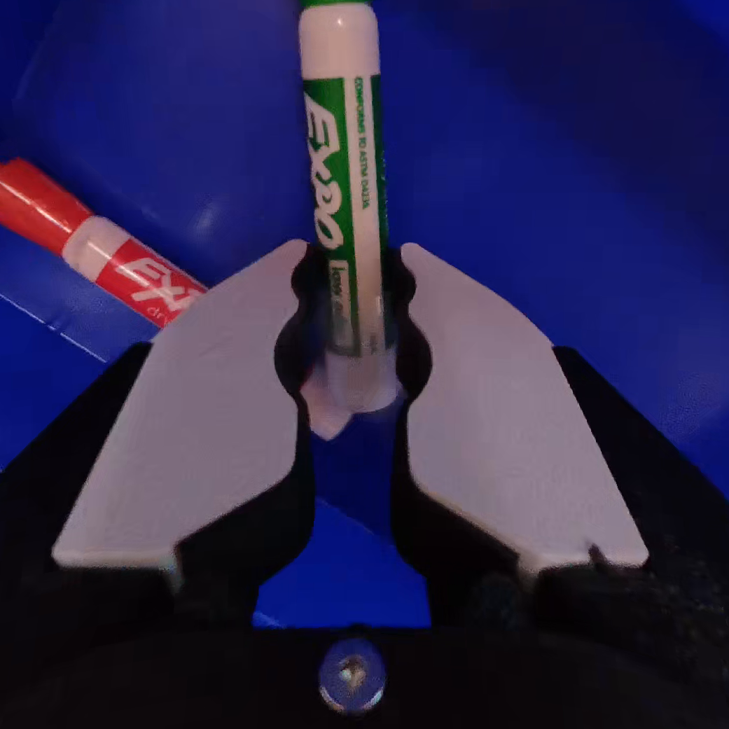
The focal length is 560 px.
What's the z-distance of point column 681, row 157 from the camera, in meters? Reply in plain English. The distance from the camera to point column 681, row 157 is 0.139 meters.
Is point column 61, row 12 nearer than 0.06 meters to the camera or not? No
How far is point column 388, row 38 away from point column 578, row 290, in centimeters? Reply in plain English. Between point column 388, row 38 and point column 578, row 290, the distance is 8.7 centimeters.
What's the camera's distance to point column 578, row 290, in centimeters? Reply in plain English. From the lens, point column 578, row 290 is about 16.3 centimeters away.
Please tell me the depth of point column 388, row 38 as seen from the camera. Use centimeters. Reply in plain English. From the viewpoint of this photo, point column 388, row 38 is 12.7 centimeters away.
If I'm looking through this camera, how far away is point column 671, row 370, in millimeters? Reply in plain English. Point column 671, row 370 has a depth from the camera of 175 millimeters.
